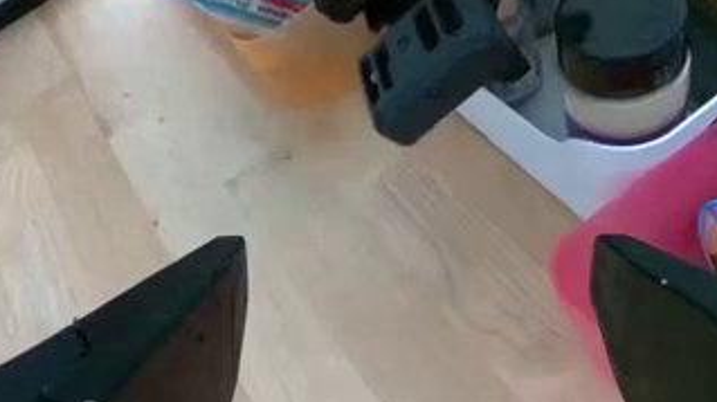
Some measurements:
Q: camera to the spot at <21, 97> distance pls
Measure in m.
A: Roughly 0.545m
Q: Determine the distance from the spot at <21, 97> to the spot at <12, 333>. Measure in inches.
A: Roughly 8.3in
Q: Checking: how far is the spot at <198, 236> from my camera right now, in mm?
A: Roughly 410mm
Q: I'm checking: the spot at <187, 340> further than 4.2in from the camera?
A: No
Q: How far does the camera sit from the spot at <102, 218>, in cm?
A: Roughly 44.1cm
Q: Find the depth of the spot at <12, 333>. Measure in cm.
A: Roughly 41.2cm
